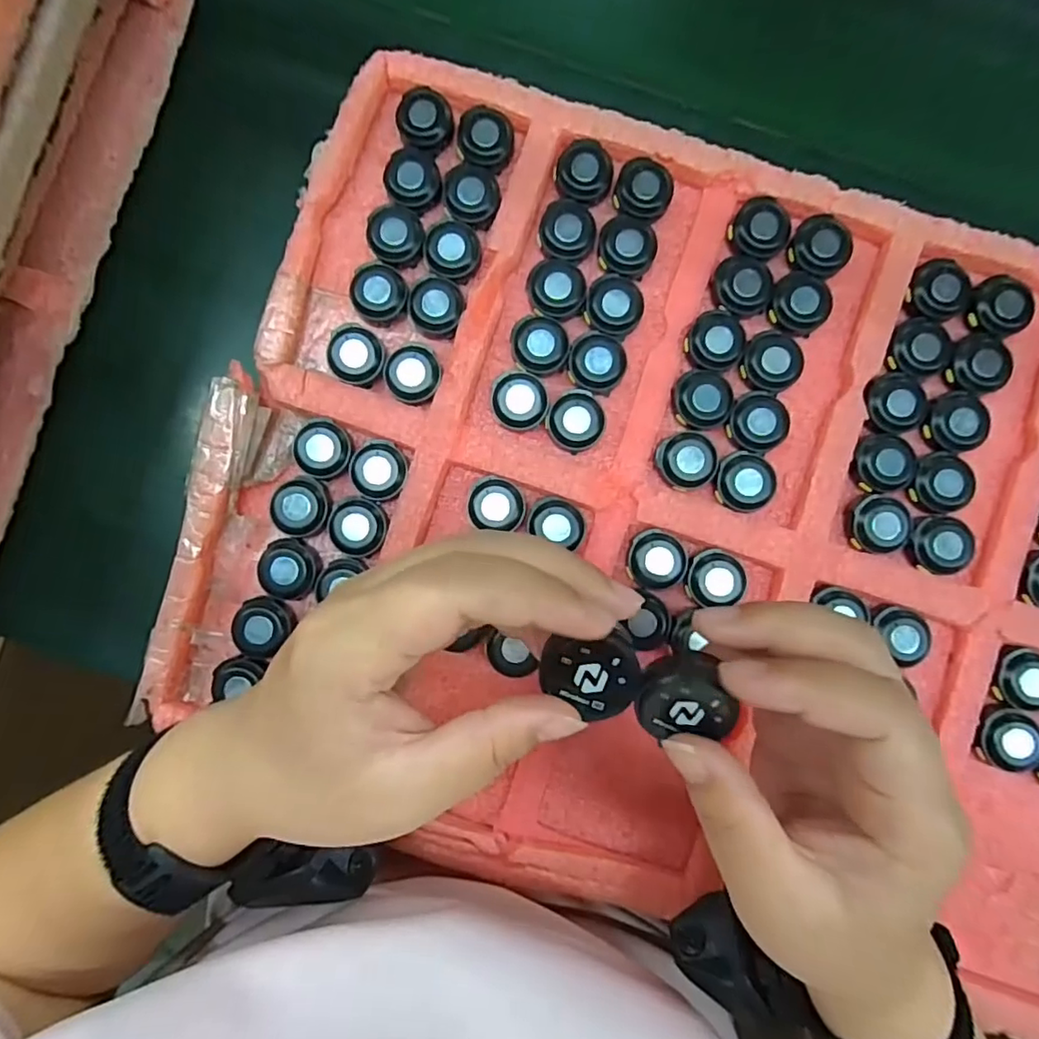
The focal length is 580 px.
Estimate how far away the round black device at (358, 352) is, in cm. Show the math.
Opposite edges: (355, 325), (355, 385)
True size ≈ 3.1 cm
Size in pixels = 385 - 325 = 60 px
Distance from the camera = focal length · true size / size in pixels = 580 · 3.1 / 60 = 30.0 cm
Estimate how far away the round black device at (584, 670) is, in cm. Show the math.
Opposite edges: (538, 675), (641, 675)
True size ≈ 3.1 cm
Size in pixels = 641 - 538 = 103 px
Distance from the camera = focal length · true size / size in pixels = 580 · 3.1 / 103 = 17.5 cm
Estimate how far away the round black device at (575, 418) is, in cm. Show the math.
Opposite edges: (574, 392), (574, 453)
True size ≈ 3.1 cm
Size in pixels = 453 - 392 = 61 px
Distance from the camera = focal length · true size / size in pixels = 580 · 3.1 / 61 = 29.5 cm
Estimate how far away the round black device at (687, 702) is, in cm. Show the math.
Opposite edges: (634, 703), (739, 703)
True size ≈ 3.1 cm
Size in pixels = 739 - 634 = 105 px
Distance from the camera = focal length · true size / size in pixels = 580 · 3.1 / 105 = 17.1 cm
